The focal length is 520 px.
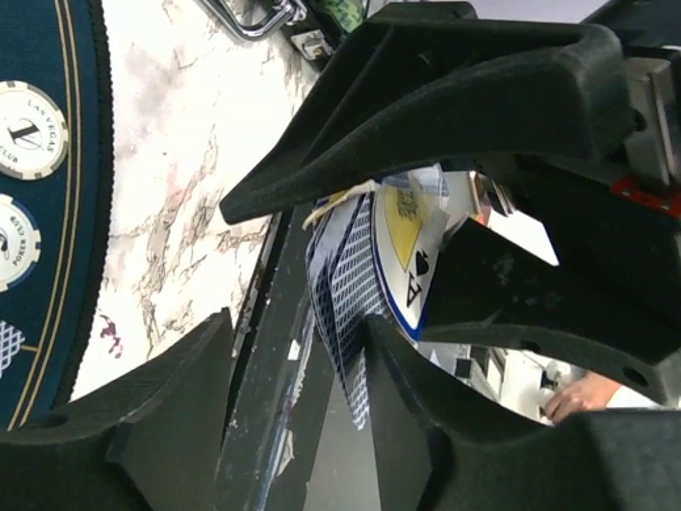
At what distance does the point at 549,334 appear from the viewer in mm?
157

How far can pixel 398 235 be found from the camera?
17.3 cm

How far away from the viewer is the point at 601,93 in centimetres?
9.1

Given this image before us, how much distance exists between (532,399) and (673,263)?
1.000 metres

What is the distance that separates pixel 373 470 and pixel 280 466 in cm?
19.3

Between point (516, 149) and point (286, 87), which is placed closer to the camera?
point (516, 149)

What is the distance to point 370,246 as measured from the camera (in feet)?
0.493

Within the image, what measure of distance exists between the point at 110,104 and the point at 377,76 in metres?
0.159

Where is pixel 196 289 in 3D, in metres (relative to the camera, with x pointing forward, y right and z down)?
(0.311, -0.088, 0.021)

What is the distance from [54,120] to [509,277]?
0.199 m

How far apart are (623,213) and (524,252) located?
2.33 inches

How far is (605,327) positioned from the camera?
0.484 feet

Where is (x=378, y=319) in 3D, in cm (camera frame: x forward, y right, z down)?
(13.6, 1.0, 1.7)

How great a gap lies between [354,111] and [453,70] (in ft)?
0.106

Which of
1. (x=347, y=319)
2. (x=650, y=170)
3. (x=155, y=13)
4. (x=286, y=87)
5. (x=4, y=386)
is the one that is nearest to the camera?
(x=650, y=170)

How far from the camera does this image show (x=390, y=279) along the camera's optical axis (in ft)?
0.539

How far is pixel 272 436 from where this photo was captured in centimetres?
38.8

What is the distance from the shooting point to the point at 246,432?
1.181ft

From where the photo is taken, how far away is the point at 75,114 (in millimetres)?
231

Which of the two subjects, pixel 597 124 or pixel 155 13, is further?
pixel 155 13

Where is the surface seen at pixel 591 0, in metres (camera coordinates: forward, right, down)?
(0.636, 0.305, -0.310)

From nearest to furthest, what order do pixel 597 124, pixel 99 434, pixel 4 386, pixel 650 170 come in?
pixel 99 434, pixel 597 124, pixel 650 170, pixel 4 386
